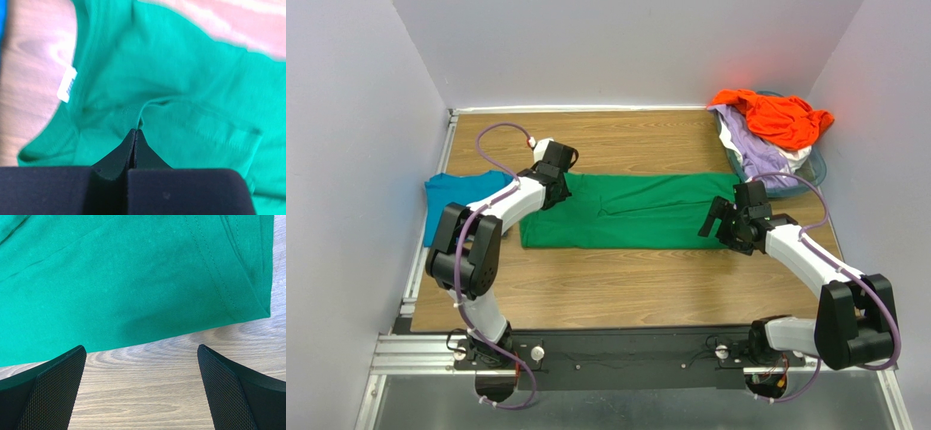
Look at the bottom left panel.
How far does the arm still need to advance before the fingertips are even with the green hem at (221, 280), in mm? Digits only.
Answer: 40
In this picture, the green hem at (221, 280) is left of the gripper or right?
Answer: right
